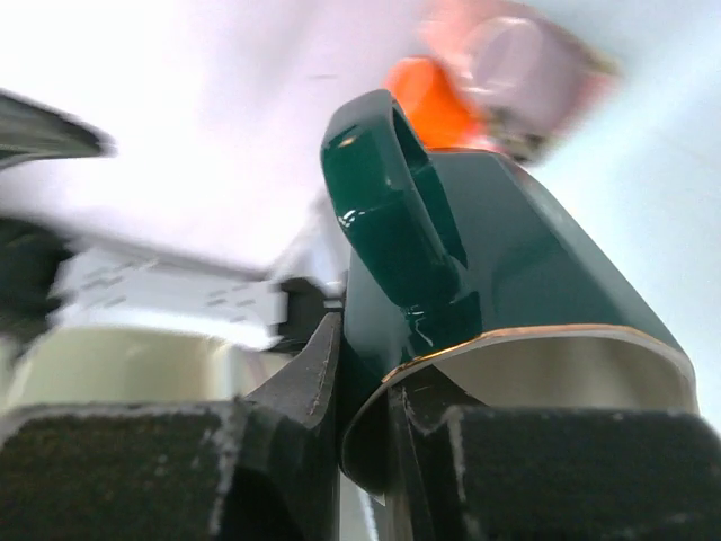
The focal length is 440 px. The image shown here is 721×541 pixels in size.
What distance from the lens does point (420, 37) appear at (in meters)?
0.607

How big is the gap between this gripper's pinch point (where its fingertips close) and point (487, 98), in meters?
0.314

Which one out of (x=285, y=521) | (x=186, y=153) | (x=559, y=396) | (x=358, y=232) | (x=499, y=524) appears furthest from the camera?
(x=186, y=153)

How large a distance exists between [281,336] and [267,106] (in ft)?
1.166

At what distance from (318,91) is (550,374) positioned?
592 millimetres

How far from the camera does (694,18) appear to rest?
1.119 feet

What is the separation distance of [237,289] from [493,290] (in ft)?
1.289

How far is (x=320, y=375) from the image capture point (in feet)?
0.301

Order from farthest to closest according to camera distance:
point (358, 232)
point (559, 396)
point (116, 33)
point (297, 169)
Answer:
point (297, 169), point (116, 33), point (559, 396), point (358, 232)

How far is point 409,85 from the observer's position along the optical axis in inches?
18.86

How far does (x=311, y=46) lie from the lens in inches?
22.95

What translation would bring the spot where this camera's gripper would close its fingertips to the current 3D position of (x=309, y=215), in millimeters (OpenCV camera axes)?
(-101, -121, 651)

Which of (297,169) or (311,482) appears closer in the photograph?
(311,482)

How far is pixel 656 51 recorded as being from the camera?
0.359 meters

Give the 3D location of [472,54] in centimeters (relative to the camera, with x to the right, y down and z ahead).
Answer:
(9.9, -20.2, 40.4)

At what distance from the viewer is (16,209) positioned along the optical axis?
0.657m

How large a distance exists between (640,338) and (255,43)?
0.599m

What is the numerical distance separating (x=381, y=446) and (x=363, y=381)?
1.7 cm

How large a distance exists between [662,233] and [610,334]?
0.295m

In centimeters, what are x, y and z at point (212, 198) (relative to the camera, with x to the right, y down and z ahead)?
(-25.5, -12.4, 73.0)

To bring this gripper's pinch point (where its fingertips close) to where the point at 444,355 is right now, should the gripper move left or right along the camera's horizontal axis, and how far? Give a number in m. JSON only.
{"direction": "right", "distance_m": 0.017}

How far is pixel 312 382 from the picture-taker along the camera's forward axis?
0.290 ft

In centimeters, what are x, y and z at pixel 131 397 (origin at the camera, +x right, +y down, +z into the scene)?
(-73.2, 38.7, 136.4)

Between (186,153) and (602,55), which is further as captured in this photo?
(186,153)

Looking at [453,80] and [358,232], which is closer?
[358,232]

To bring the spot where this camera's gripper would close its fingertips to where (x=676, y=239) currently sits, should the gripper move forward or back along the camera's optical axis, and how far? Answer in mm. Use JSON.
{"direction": "forward", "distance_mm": 165}

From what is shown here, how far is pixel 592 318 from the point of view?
87mm
